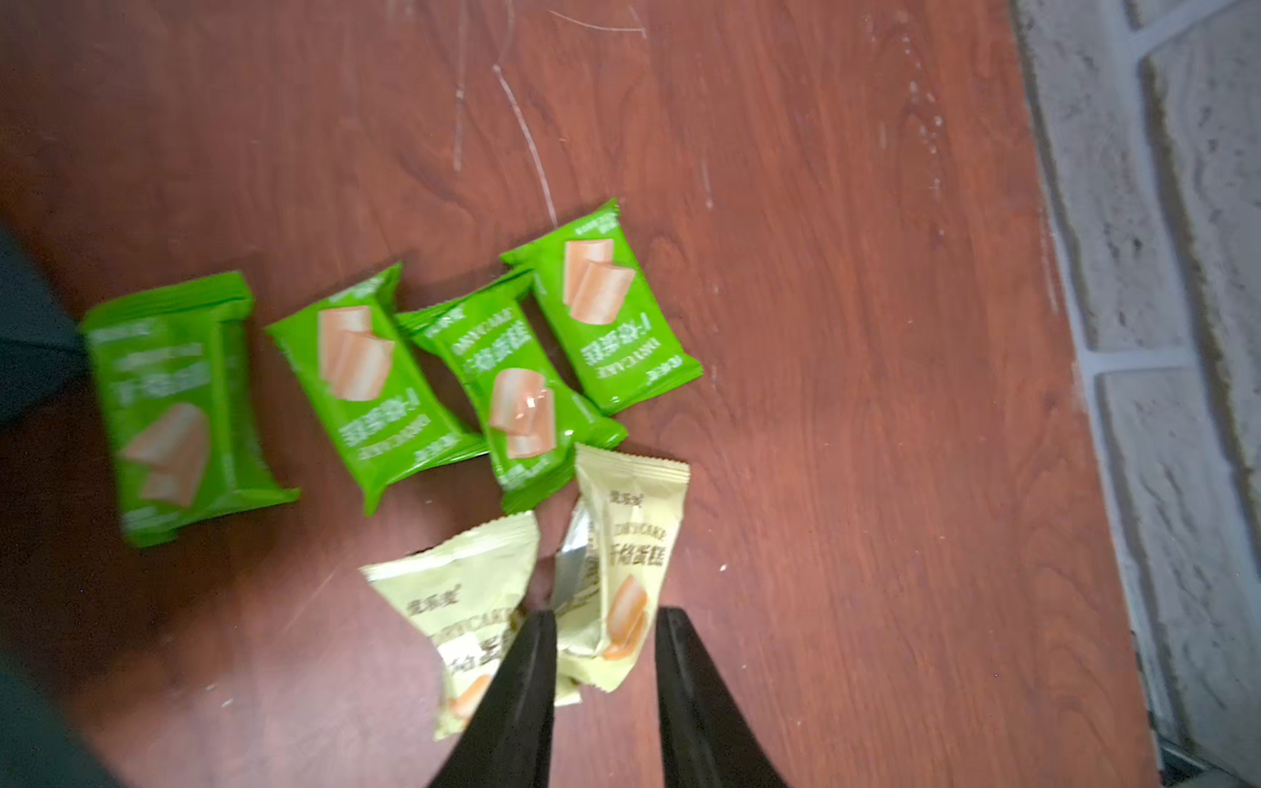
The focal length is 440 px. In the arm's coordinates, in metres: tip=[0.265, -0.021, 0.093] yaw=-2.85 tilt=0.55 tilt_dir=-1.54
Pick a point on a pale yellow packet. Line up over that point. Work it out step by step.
Pale yellow packet: pixel (632, 488)
Going straight down, the gripper lands at: (584, 542)
Offset right in the picture ≈ 0.016 m
Offset up in the picture ≈ 0.020 m
Picture right, in the arm's axes = (cos(yaw), sin(yaw)) = (cos(-2.85), sin(-2.85)) = (-0.958, -0.287)
Picture up, in the arm's axes = (-sin(yaw), cos(yaw)) = (0.287, -0.958)
Move = offset right * picture right + offset up * picture up = 0.016 * (-0.958, -0.287) + 0.020 * (0.287, -0.958) = (-0.010, -0.024) m
Target = tip + move = (0.265, -0.021) + (-0.010, -0.024) = (0.255, -0.045) m
Length of the move = sqrt((-0.010)^2 + (-0.024)^2) = 0.026 m
Lined up before the move (within 0.02 m)? 0.026 >= 0.02, so no
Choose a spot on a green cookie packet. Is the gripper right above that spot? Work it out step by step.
Green cookie packet: pixel (168, 335)
Going straight down, the gripper lands at: (584, 542)
Offset right in the picture ≈ -0.140 m
Offset up in the picture ≈ 0.068 m
Picture right, in the arm's axes = (cos(yaw), sin(yaw)) = (cos(-2.85), sin(-2.85)) = (-0.958, -0.287)
Picture up, in the arm's axes = (-sin(yaw), cos(yaw)) = (0.287, -0.958)
Move = offset right * picture right + offset up * picture up = -0.140 * (-0.958, -0.287) + 0.068 * (0.287, -0.958) = (0.154, -0.025) m
Target = tip + move = (0.265, -0.021) + (0.154, -0.025) = (0.419, -0.046) m
Length of the move = sqrt(0.154^2 + (-0.025)^2) = 0.156 m
Lined up (within 0.02 m)? 0.156 >= 0.02, so no
